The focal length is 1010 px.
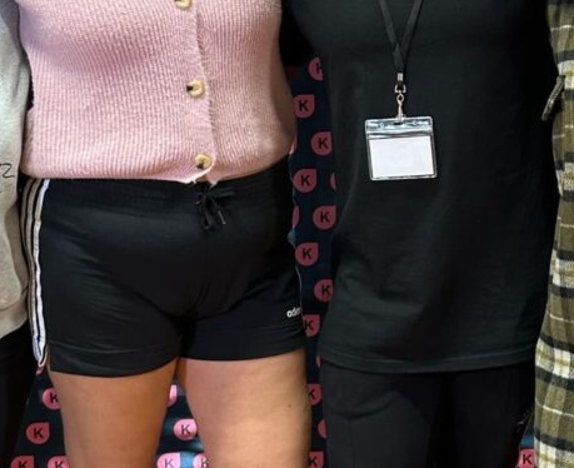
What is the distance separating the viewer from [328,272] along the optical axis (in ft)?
8.49

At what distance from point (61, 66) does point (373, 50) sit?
0.62 m

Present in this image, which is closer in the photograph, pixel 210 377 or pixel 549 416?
pixel 549 416

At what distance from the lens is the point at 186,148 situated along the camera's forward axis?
2013 mm

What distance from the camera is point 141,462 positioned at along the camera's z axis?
7.49 feet

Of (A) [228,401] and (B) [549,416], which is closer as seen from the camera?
(B) [549,416]

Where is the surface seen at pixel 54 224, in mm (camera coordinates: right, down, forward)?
(-464, -23, 2117)

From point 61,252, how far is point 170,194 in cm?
25

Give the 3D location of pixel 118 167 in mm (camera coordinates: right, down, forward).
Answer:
(-327, -133, 2028)

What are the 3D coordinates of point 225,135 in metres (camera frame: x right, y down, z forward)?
(-0.12, -0.20, 2.04)

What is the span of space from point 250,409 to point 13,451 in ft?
1.65

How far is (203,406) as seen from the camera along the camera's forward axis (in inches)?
89.4

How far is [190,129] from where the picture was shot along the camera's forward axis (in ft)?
6.59

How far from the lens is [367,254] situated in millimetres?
1986

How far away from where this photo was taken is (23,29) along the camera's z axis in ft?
6.92

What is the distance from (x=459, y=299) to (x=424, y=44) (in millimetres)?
495

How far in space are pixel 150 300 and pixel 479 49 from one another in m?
0.83

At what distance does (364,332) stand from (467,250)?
26 cm

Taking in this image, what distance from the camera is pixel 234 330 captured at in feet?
7.20

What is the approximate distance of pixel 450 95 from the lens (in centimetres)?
188
